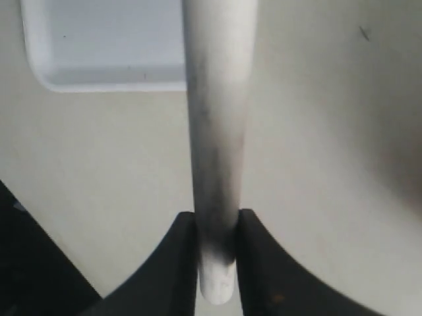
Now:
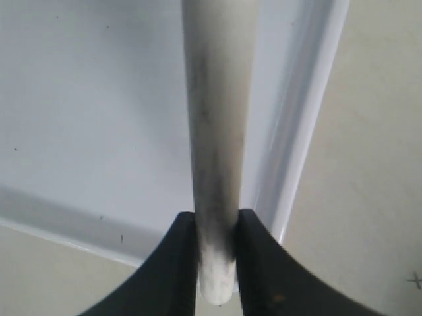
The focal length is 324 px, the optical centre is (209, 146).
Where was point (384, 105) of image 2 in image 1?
out of view
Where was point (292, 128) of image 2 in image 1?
out of view
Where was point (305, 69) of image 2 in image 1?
out of view
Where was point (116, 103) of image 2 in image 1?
out of view
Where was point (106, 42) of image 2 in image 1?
out of view
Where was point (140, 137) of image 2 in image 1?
out of view
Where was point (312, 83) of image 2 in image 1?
out of view
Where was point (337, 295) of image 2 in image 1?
on the gripper
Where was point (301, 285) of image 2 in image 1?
on the gripper
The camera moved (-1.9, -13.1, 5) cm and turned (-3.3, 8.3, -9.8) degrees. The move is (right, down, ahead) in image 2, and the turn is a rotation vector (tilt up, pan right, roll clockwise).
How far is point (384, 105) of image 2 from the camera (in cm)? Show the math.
Same point in image 1: out of view, so can't triangulate
Estimated depth ≈ 16.1 cm
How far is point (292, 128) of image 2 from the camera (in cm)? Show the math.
Same point in image 1: out of view, so can't triangulate
Estimated depth ≈ 17.0 cm
